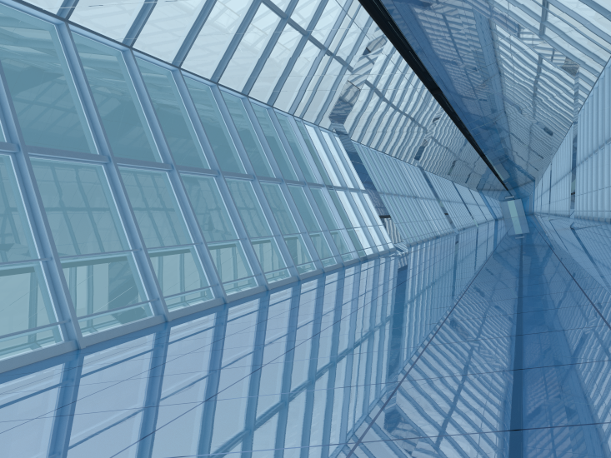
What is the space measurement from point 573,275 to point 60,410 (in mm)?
5088

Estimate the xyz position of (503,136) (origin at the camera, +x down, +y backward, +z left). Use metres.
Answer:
(-3.93, -31.23, -8.57)

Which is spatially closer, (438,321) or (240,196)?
(438,321)

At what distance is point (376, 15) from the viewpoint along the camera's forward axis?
33.3 ft

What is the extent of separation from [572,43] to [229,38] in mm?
9307

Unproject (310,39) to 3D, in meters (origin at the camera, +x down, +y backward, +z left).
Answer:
(-2.99, -11.28, -0.10)

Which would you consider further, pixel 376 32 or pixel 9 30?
pixel 9 30

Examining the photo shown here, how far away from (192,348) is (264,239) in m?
26.2

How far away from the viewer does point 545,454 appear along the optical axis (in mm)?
2364

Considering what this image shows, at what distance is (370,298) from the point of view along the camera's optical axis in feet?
28.0

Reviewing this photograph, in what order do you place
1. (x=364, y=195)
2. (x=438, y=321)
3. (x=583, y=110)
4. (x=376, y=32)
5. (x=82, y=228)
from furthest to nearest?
(x=82, y=228), (x=364, y=195), (x=583, y=110), (x=376, y=32), (x=438, y=321)

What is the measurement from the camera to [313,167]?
71.4 ft

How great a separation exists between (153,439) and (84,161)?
22.9ft

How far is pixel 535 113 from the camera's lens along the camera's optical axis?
27.5m

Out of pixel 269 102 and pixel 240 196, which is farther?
pixel 240 196

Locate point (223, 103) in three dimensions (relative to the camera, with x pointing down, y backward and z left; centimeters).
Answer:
(-275, -1611, 186)

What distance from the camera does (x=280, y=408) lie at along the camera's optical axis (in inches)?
140

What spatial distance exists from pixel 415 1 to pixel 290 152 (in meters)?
10.5

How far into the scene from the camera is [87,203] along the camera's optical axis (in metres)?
38.3

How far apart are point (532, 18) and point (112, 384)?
35.0 feet

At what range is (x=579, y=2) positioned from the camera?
1292 centimetres

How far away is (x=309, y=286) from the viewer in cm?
1273

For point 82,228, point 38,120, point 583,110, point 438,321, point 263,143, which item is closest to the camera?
point 438,321
